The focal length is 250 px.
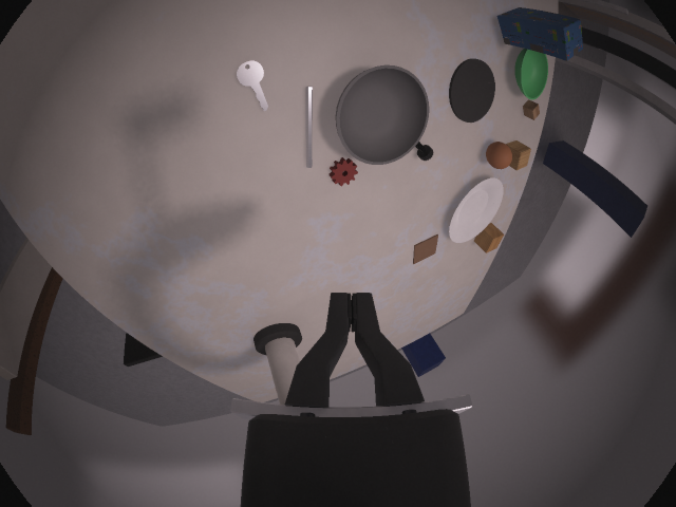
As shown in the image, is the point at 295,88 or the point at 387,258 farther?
the point at 387,258

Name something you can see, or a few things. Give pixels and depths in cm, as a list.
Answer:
- key (252, 79): 15.6 cm
- coaster (471, 90): 22.6 cm
- tile (425, 248): 41.7 cm
- bolt (424, 151): 25.9 cm
- gear (340, 168): 24.3 cm
- bowl (381, 114): 22.0 cm

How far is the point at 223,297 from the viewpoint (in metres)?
0.314

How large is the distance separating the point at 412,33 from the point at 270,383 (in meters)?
0.772

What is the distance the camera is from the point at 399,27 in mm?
159

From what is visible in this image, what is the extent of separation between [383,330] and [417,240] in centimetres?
30.8

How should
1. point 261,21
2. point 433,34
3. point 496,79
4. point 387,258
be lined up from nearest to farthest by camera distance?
point 261,21
point 433,34
point 496,79
point 387,258

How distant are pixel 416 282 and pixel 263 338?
0.322 meters

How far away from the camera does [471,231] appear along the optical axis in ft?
1.409

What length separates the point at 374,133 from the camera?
9.15 inches

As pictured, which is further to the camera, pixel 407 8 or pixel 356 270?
pixel 356 270

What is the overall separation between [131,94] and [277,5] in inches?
5.34

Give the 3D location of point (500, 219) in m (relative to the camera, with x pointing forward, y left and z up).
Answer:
(0.472, -0.366, 0.077)

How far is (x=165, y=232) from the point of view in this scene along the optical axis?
21.7cm

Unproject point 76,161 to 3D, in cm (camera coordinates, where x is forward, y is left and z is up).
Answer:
(12.2, 23.8, 8.4)

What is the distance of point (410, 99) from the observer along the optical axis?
20.7 cm

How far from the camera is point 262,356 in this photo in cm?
47.3

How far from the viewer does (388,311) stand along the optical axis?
0.538 m
